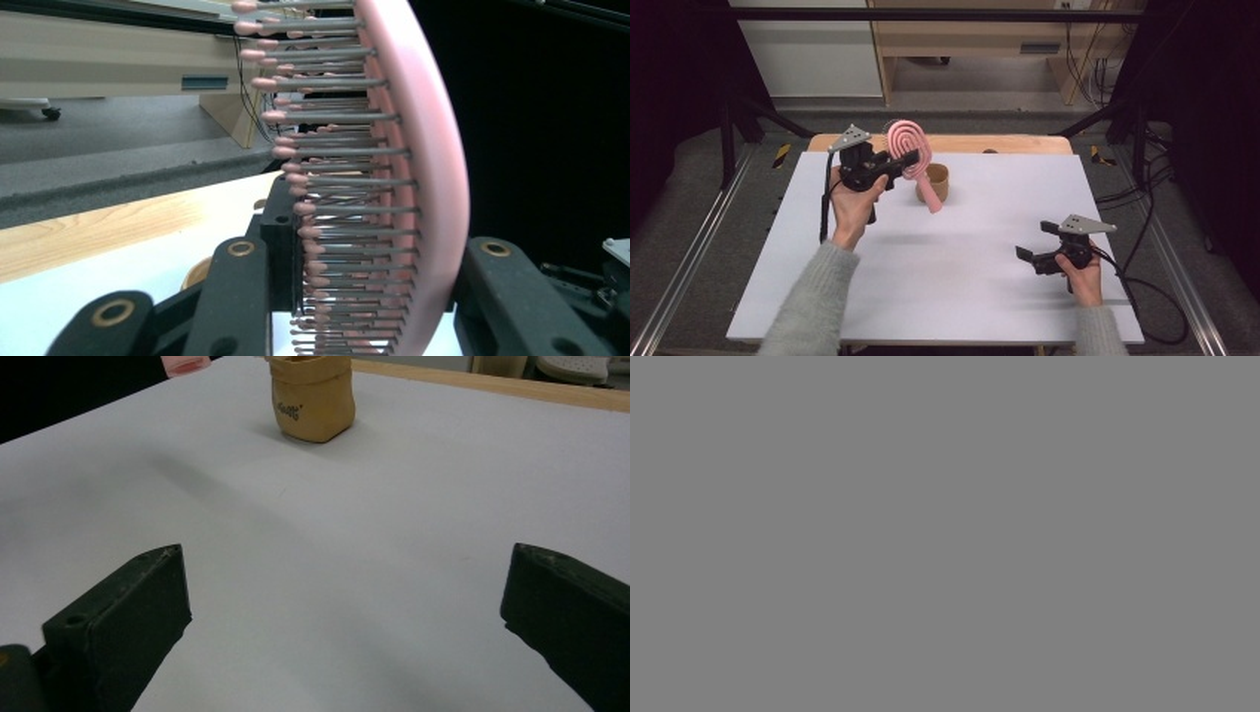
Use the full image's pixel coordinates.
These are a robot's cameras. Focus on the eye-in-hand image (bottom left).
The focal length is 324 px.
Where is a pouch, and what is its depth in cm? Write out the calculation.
Position in the image: (311, 396)
Edge pixels: (272, 399), (353, 399)
Span in pixels = 353 - 272 = 81 px
True span ~ 7.7 cm
Distance from the camera = focal length * true span / span in pixels = 324 * 7.7 / 81 = 30.8 cm
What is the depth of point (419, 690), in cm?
14.3
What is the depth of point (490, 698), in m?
0.136
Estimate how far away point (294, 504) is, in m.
0.255
